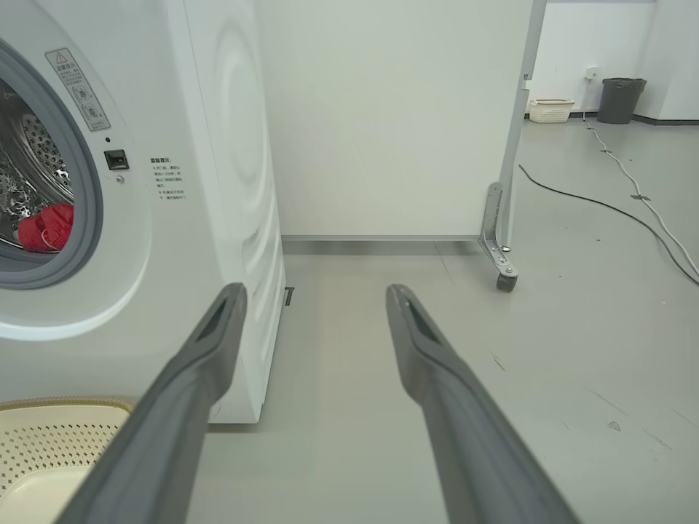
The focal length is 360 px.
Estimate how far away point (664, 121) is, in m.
2.188
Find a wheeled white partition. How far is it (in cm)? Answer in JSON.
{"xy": [506, 241], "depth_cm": 100.5}
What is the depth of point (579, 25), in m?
2.298
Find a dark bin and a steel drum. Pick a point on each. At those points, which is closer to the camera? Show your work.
Dark bin: pixel (622, 99), depth ≈ 227.8 cm
Steel drum: pixel (42, 153), depth ≈ 67.5 cm
Comparison: 67.5 < 227.8
Closer to the camera: steel drum
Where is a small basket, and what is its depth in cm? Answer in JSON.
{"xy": [550, 110], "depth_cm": 248.7}
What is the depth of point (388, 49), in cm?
76.4
